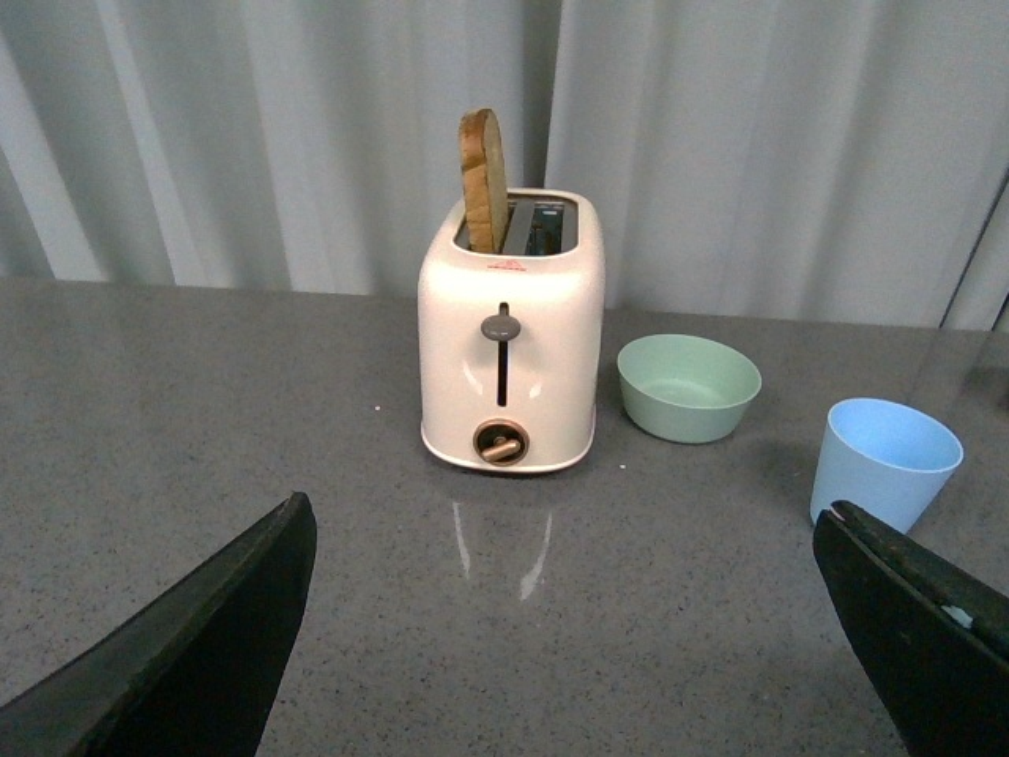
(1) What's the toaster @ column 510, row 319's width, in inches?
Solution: About 4.8 in across.
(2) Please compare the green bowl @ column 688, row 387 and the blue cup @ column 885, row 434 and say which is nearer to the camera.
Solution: Should be the blue cup.
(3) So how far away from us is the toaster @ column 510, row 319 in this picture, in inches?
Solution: Around 15.1 in.
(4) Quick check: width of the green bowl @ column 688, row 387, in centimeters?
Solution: Maybe 11.3 cm.
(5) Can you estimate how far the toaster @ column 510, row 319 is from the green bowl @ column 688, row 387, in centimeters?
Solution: That's roughly 26.2 cm.
